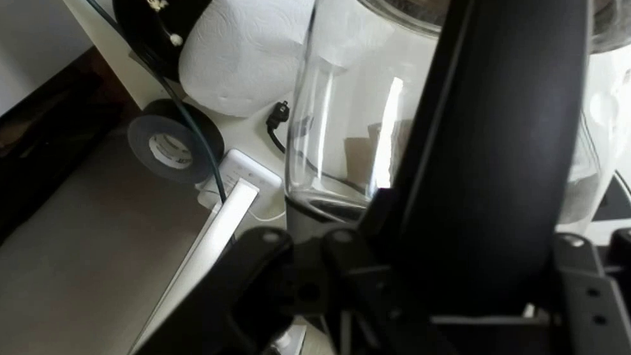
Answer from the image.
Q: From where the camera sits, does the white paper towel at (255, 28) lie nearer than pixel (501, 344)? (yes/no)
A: No.
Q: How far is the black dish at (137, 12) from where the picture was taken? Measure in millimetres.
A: Around 642 mm.
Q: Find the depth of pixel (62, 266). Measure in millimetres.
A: Around 1319 mm.
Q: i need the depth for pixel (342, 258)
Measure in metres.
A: Around 0.11 m.
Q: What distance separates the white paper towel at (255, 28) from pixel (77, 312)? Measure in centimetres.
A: Around 89 cm.
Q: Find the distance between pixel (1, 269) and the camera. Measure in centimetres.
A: Around 142 cm.
